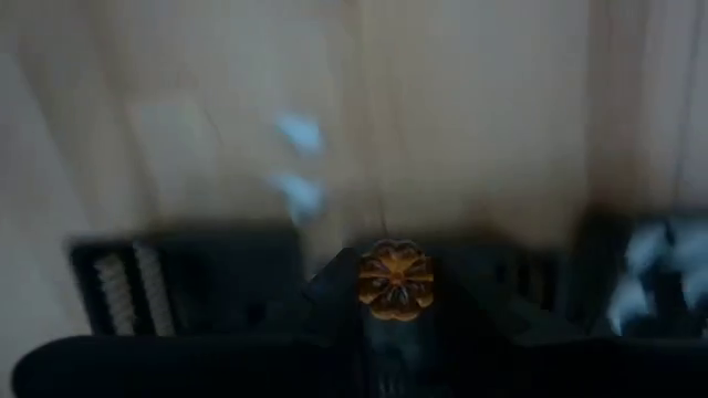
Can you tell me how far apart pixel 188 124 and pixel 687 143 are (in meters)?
0.268

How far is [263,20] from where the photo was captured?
179 millimetres

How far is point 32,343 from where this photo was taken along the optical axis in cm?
25.6

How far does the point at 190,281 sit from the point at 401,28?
18.9cm

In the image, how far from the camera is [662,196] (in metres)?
0.198

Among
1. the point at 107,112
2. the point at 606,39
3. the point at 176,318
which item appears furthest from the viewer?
the point at 176,318

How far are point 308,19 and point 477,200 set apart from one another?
0.433 ft

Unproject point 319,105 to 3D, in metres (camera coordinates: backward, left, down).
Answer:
(-0.192, 0.020, -0.050)

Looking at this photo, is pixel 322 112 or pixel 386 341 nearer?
pixel 322 112

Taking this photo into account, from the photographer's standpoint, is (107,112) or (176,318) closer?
(107,112)

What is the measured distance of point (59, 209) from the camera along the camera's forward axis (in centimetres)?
22.0

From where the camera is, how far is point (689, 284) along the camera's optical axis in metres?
0.189

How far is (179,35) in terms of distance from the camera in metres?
0.183

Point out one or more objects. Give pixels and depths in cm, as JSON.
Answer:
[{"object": "orange trinket", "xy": [394, 280], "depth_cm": 10.2}]

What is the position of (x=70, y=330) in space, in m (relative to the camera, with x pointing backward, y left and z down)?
(-0.250, 0.201, 0.091)

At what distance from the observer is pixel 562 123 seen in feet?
0.618

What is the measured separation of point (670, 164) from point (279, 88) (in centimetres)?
21.4

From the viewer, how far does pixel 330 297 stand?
7.2 centimetres
